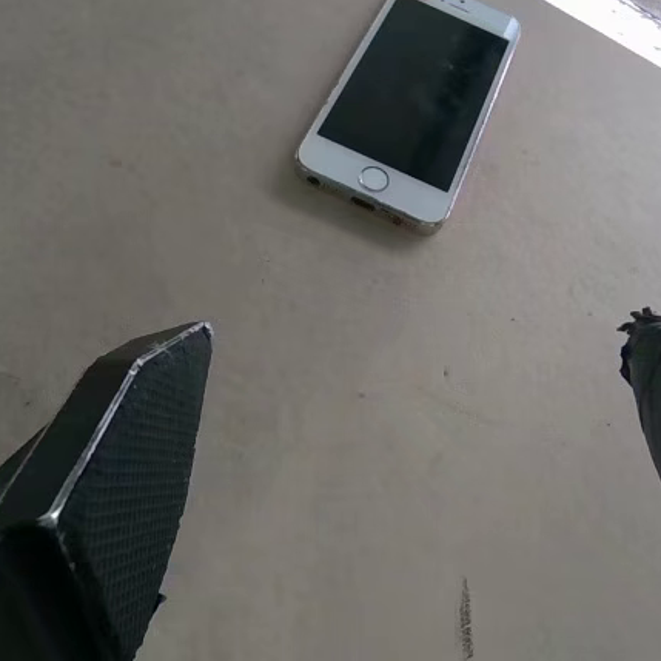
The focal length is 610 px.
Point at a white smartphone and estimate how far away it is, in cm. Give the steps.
Location: (393, 136)
Endpoints: (343, 70), (482, 131)
Size in pixels = √((482 - 343)² + (131 - 70)²) = 152 px
Actual size ≈ 5.5 cm
Depth = focal length × actual size / size in pixels = 610 × 5.5 / 152 = 22.1 cm
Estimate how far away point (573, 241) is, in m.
0.212
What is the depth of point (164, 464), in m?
0.079
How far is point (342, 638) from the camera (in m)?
0.143
